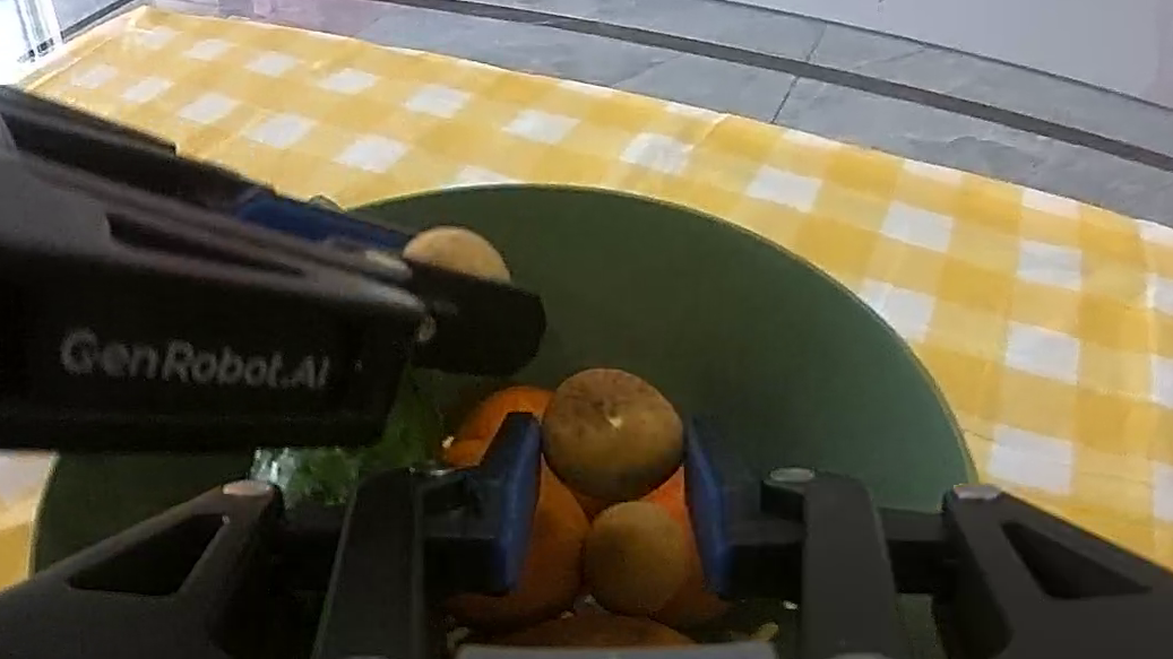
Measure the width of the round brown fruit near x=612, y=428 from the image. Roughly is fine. roughly 2 centimeters
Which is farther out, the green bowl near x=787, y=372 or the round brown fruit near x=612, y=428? the green bowl
